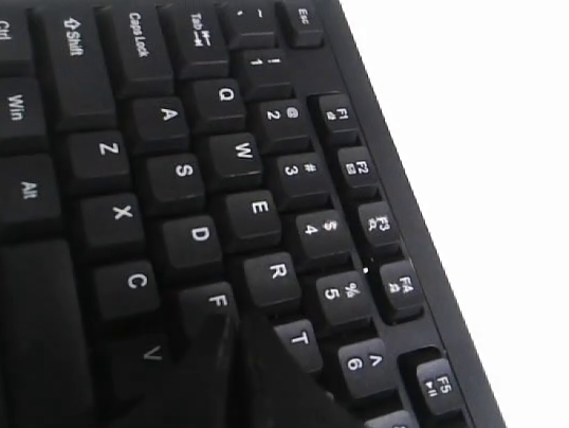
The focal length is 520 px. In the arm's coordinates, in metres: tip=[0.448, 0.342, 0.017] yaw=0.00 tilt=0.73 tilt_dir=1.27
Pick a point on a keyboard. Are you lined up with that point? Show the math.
Keyboard: pixel (130, 170)
Where the gripper would land if it went straight down: (224, 382)
Error right in the image ~ -0.027 m
Error up in the image ~ 0.057 m
Image right, in the arm's axes = (cos(yaw), sin(yaw)) = (cos(0.00), sin(0.00)) = (1.000, 0.000)
Image up, in the arm's axes = (-sin(yaw), cos(yaw)) = (0.000, 1.000)
Move = error right * image right + error up * image up = -0.027 * (1.000, 0.000) + 0.057 * (0.000, 1.000) = (-0.027, 0.057) m
Target = tip + move = (0.448, 0.342) + (-0.027, 0.057) = (0.421, 0.399) m
Distance to move = sqrt((-0.027)**2 + 0.057**2) = 0.063 m
Lined up (within 0.02 m)? 0.063 >= 0.02, so no
